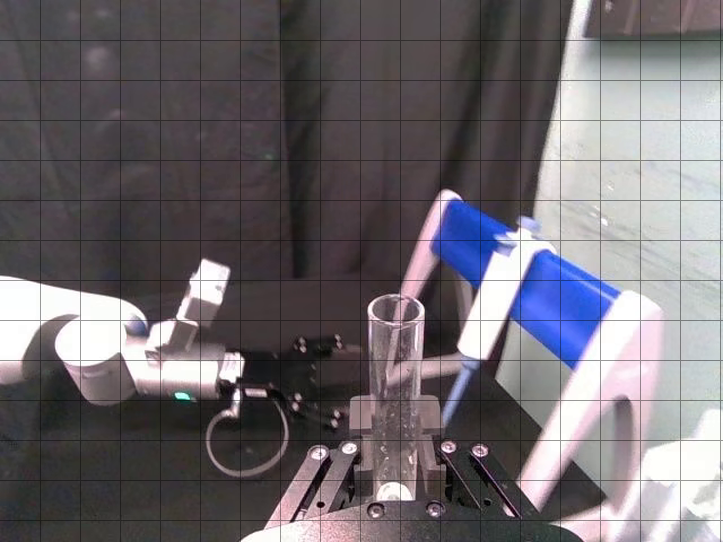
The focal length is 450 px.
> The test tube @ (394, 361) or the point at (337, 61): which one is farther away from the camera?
point at (337, 61)
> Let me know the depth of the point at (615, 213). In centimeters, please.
75.5
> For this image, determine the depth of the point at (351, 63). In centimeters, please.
75.2
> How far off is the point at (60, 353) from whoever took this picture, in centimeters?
40.5
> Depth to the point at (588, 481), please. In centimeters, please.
50.2
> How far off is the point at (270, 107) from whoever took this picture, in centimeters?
73.7
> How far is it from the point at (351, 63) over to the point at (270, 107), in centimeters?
15.8
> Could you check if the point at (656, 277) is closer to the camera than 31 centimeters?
no
